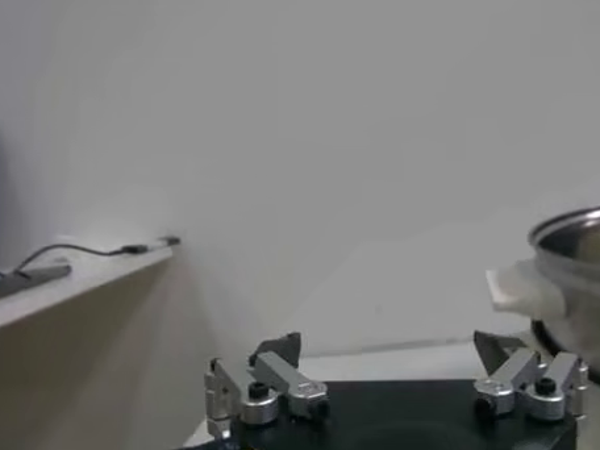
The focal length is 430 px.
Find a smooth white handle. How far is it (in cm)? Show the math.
Location: (524, 294)
Endpoints: (491, 299), (555, 285)
Apparent size = sqrt((555 - 491)**2 + (299 - 285)**2) = 66 px
Actual size ~ 4.2 cm
Depth = focal length * actual size / apparent size = 430 * 4.2 / 66 = 27.4 cm
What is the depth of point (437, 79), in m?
0.60
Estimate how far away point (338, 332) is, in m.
0.69
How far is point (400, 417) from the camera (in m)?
0.15
